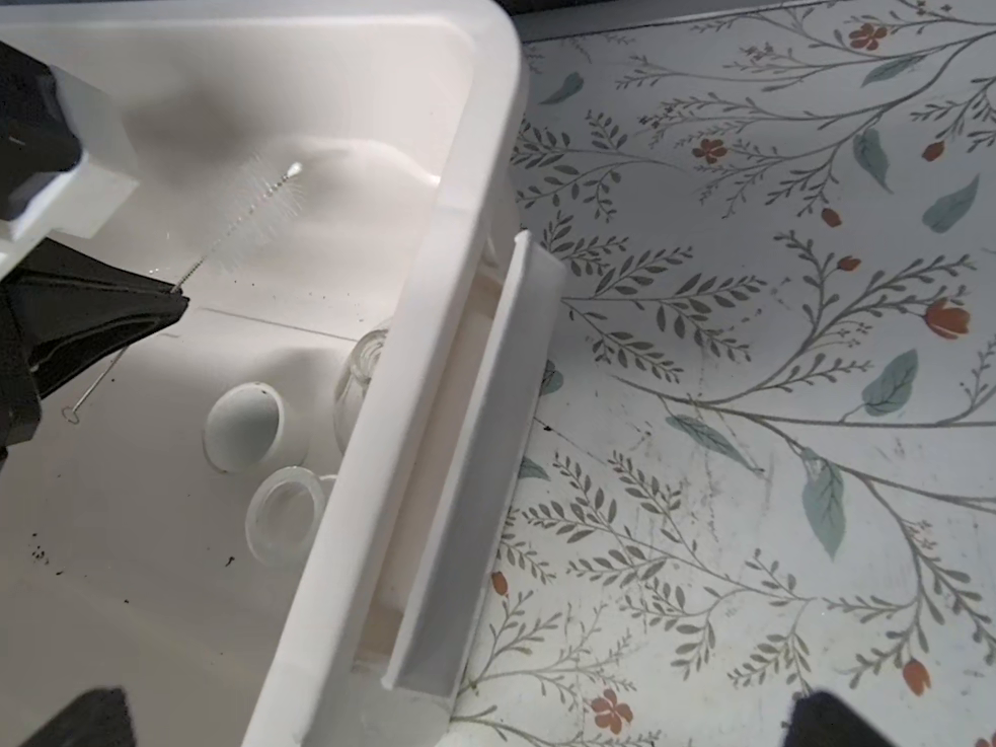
Is the gripper's horizontal pixel coordinate larger or smaller than the brush near x=259, y=201's, when x is measured from the left edge of the camera image? Answer in JSON. -> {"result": "larger"}
After spinning the image a full circle, would the brush near x=259, y=201 lie right or left of centre? Answer in JSON. -> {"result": "left"}
